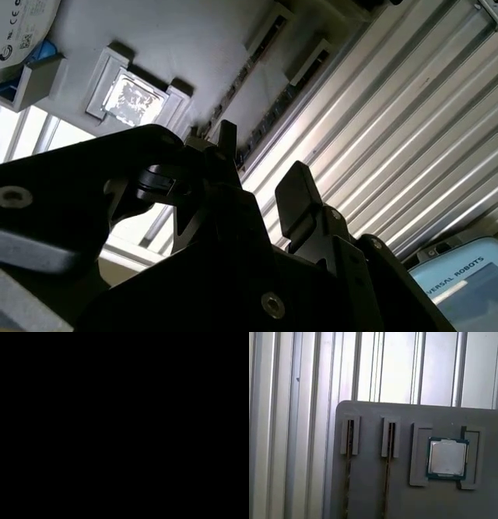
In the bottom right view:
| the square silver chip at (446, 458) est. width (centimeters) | 3.6 |
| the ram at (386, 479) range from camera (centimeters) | 24.8 |
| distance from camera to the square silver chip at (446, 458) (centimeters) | 23.4 |
